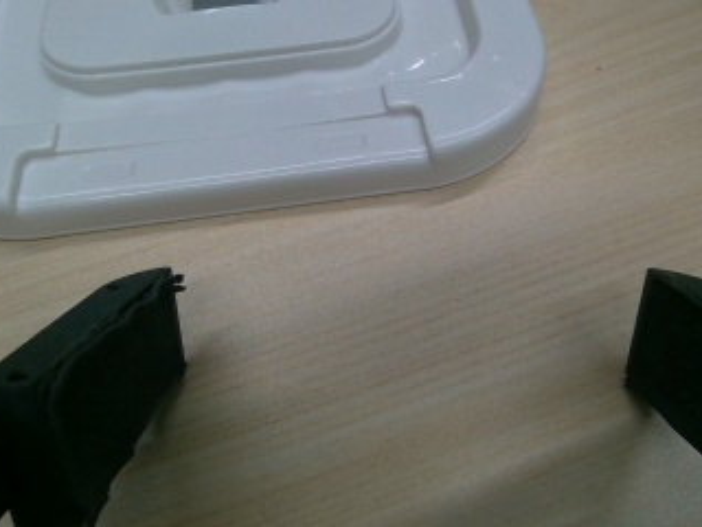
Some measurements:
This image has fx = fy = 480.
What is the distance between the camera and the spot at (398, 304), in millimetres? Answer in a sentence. The camera is 102 millimeters from the spot at (398, 304).
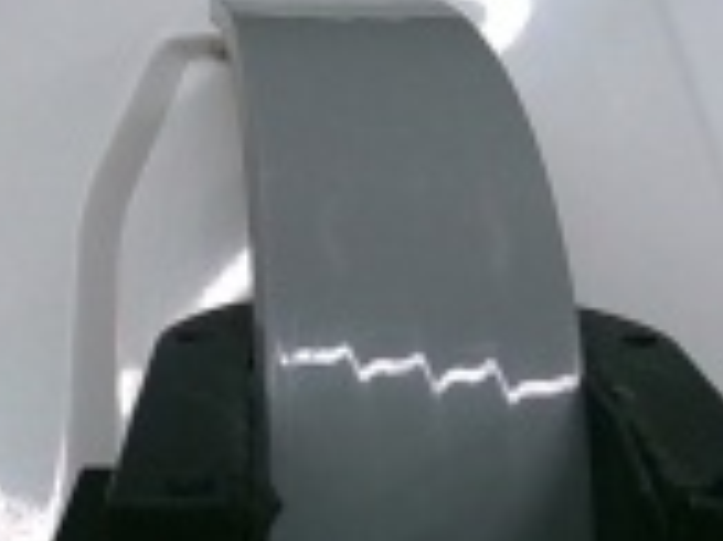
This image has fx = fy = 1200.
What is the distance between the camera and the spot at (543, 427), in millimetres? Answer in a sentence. The camera is 91 millimeters from the spot at (543, 427).
